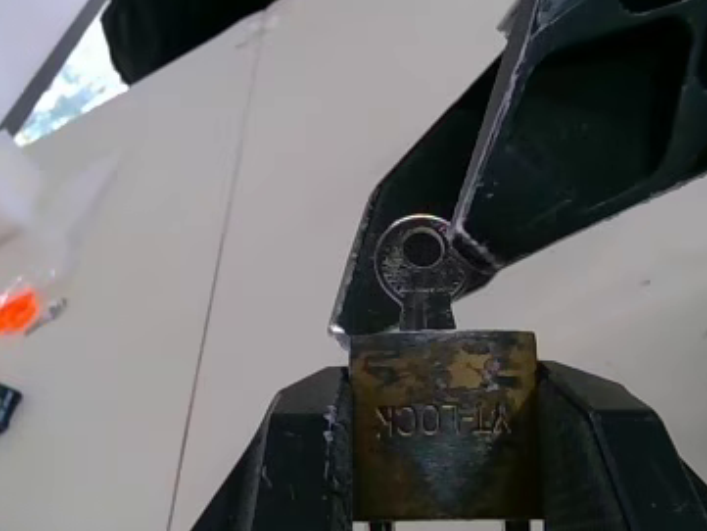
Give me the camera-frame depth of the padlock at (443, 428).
3.6 inches
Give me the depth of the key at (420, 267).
4.0 inches
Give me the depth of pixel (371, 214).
4.2 inches
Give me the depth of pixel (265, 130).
18.6 inches
